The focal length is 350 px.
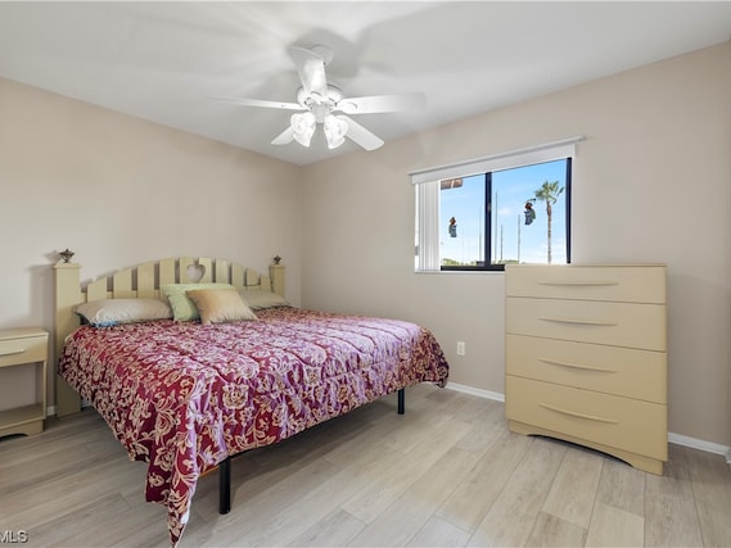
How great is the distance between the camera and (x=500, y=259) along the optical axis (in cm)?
304

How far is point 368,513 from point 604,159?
2570 millimetres

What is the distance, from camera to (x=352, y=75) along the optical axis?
230 centimetres

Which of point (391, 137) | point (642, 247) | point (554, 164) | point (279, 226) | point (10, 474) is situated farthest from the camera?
point (279, 226)

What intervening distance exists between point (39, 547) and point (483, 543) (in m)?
1.69

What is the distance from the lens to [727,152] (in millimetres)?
2085

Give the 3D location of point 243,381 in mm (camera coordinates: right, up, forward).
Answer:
(-520, -457, 1483)

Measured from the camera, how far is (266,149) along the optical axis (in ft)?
12.3

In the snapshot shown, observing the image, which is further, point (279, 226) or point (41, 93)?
point (279, 226)

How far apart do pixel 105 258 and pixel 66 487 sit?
1.74 metres

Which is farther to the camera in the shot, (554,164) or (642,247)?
(554,164)

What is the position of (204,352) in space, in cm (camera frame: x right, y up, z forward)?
(-81, -39, 175)

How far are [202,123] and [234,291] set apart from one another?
59.6 inches

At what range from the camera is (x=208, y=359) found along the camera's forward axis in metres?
1.60

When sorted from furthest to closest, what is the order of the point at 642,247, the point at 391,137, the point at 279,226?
1. the point at 279,226
2. the point at 391,137
3. the point at 642,247

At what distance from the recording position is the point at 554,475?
1857 millimetres

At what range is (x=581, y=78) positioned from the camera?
2458mm

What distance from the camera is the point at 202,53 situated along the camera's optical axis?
2.07m

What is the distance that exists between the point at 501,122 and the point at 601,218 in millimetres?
1061

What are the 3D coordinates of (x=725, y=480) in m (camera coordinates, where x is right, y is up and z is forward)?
(1.79, -1.03, 1.83)

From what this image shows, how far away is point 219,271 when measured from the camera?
3.50 meters

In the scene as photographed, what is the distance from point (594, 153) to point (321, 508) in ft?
8.91
